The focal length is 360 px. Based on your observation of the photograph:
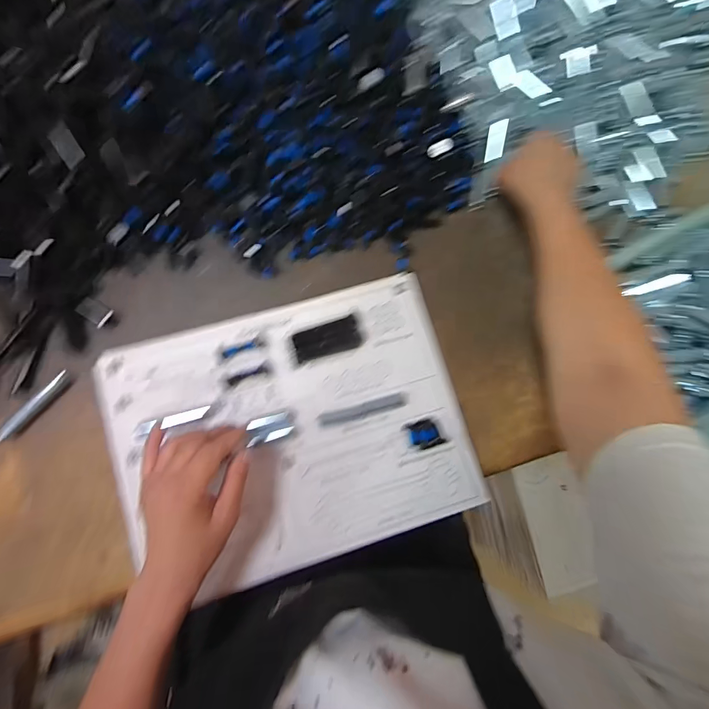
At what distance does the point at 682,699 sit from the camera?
16.1 centimetres

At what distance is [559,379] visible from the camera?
0.320 meters

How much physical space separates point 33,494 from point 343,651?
387 mm

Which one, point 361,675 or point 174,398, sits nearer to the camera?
point 361,675

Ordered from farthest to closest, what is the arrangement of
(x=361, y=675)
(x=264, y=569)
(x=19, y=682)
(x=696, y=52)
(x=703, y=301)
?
(x=19, y=682) > (x=696, y=52) > (x=703, y=301) > (x=264, y=569) > (x=361, y=675)

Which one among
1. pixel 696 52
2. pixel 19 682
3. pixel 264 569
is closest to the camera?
pixel 264 569

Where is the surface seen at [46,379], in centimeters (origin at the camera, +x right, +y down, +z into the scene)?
(-35.7, 2.9, 42.2)

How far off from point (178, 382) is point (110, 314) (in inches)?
4.66

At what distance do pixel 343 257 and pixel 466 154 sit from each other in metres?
0.216

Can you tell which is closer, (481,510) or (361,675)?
(361,675)

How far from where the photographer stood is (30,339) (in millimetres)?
420

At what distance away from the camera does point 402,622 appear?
0.844ft

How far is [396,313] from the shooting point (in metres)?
0.440

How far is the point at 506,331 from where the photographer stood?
47.7 cm

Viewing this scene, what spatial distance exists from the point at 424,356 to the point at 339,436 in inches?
5.34

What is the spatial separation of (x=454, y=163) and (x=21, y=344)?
571 mm

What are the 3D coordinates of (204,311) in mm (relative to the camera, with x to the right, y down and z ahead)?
(-182, -52, 442)

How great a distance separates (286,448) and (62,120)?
1.382 feet

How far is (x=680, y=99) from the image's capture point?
509 mm

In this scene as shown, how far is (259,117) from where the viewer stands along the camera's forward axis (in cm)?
41.5

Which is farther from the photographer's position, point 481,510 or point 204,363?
point 481,510

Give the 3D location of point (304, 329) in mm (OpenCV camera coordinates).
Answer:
(-58, -29, 423)

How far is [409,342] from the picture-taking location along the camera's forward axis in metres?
0.435
